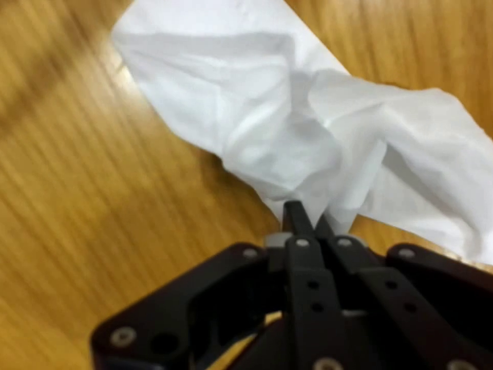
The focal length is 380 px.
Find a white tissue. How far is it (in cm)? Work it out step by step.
Location: (376, 150)
Opposite edges: (275, 214), (352, 77)
Apparent span = √((352 − 275)² + (214 − 77)²) = 157 px
Physical span ≈ 6.8 cm
Depth = focal length × physical span / apparent span = 380 × 6.8 / 157 = 16.5 cm
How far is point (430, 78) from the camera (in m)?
0.159
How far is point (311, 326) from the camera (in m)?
0.081
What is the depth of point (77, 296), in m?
0.213
